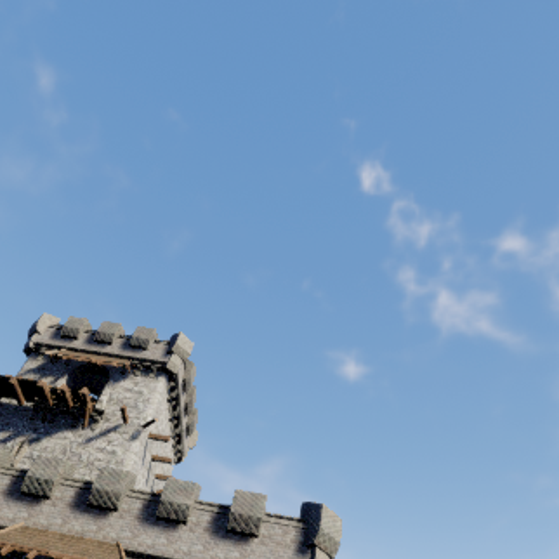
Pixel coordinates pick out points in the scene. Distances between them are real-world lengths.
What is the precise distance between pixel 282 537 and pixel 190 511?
394cm

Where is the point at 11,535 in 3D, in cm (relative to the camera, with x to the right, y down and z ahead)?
(-1063, 1022, 1995)

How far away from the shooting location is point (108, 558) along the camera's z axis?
19411mm

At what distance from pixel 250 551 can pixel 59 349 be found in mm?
22494

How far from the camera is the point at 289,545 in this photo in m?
21.0

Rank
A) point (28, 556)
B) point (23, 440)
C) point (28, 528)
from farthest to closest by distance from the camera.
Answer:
point (23, 440) → point (28, 528) → point (28, 556)

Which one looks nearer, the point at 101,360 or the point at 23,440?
the point at 23,440

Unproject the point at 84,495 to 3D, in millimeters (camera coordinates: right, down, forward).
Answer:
(-8440, 9437, 22182)

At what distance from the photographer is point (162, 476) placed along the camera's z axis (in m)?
35.7

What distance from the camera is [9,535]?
19943 mm

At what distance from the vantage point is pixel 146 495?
22.5 meters

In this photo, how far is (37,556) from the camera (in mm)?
20108

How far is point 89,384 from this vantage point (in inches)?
1438

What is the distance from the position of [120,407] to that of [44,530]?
43.6 ft

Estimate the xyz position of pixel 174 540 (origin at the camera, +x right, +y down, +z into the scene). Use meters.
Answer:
(-4.29, 10.71, 20.80)

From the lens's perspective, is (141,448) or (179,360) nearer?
(141,448)

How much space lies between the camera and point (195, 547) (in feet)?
67.7

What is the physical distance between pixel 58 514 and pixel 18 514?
165 centimetres

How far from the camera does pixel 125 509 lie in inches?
858

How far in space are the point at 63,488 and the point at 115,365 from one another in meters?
13.5

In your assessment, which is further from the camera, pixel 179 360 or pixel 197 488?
pixel 179 360

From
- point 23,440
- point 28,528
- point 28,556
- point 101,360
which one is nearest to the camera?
point 28,556

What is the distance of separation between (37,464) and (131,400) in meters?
11.7
